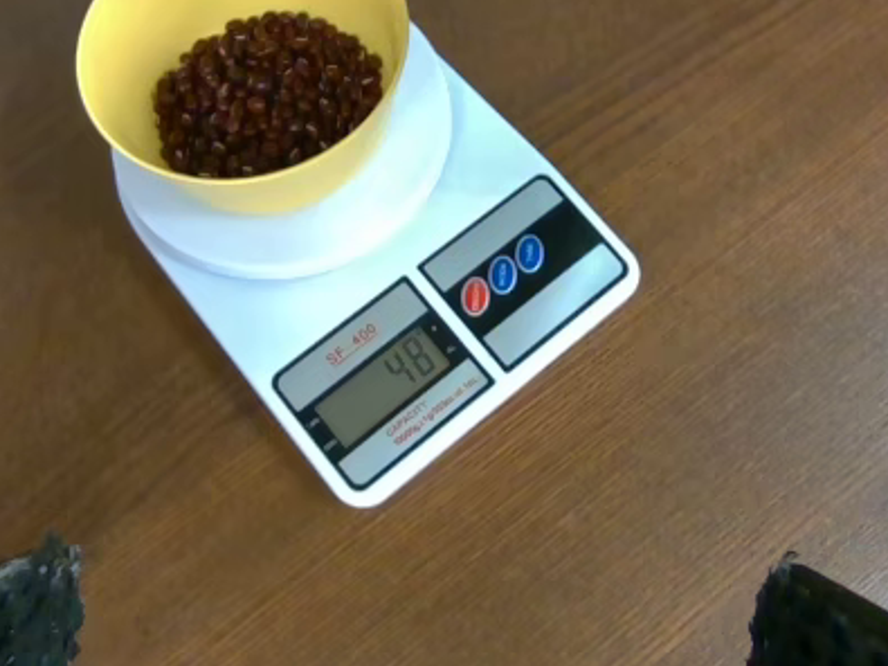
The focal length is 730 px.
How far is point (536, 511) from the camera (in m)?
0.283
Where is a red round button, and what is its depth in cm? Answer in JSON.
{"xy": [475, 291], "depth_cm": 29.3}
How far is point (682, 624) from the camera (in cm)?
26.8
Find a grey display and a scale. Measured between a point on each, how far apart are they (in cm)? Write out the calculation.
Grey display: at (405, 370), depth ≈ 28.5 cm
Scale: at (390, 302), depth ≈ 29.0 cm
Difference across the image ≈ 2.7 cm
Depth difference = 29.0 − 28.5 = 0.5 cm
Total distance = √(difference across the image² + depth difference²) = √(2.7² + 0.5²) = 2.7 cm
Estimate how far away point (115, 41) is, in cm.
27.2
